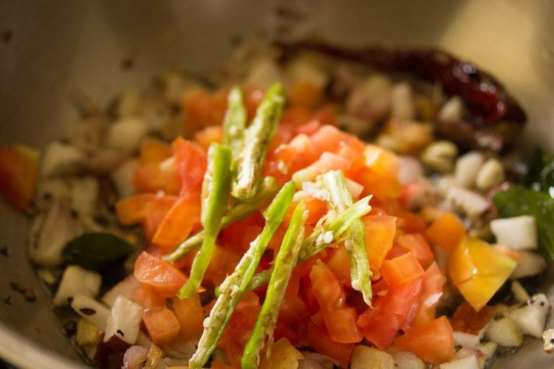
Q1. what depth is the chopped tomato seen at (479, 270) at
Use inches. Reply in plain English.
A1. The estimated depth of the chopped tomato seen at (479, 270) from the camera is 7.7 in.

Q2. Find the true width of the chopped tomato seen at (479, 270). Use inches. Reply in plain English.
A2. The chopped tomato seen at (479, 270) has a width of 0.6 in.

